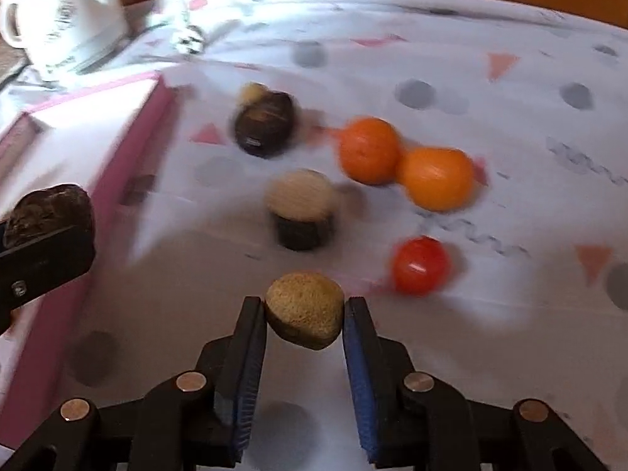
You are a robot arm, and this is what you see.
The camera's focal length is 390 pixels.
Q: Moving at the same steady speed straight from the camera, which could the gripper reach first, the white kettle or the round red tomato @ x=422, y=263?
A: the round red tomato
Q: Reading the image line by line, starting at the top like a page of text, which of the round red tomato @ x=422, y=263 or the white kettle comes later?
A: the round red tomato
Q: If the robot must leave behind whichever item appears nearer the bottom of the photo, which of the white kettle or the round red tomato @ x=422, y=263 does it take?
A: the white kettle
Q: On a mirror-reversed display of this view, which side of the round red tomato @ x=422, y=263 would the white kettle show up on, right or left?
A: right
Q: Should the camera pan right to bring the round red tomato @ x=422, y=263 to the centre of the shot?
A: yes
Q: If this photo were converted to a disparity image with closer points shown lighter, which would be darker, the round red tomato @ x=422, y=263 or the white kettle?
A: the white kettle
